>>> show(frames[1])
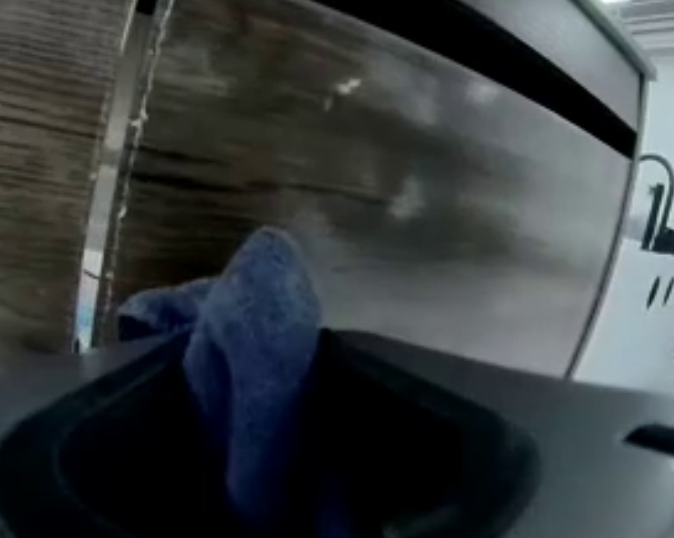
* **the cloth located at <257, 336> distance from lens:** 0.085 m
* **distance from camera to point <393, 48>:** 0.128 m
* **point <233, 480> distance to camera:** 0.095 m
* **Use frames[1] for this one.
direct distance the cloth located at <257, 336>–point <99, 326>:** 0.064 m
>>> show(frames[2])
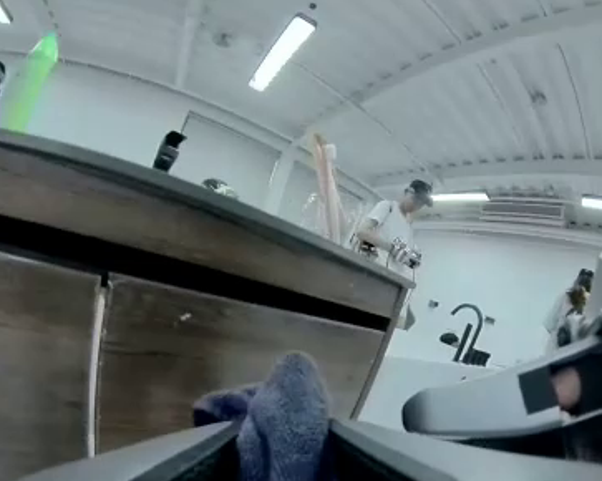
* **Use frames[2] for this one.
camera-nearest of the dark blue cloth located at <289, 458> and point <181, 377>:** the dark blue cloth located at <289, 458>
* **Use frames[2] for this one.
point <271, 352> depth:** 0.259 m
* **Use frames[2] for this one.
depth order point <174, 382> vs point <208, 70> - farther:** point <208, 70>
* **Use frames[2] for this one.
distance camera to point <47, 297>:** 0.143 m
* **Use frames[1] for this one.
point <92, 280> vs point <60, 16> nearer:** point <60, 16>
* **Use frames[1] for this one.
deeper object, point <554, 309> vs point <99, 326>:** point <554, 309>
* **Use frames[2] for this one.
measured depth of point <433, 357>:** 0.956 m
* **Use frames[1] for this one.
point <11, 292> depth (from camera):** 0.090 m
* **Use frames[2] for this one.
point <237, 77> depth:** 3.094 m
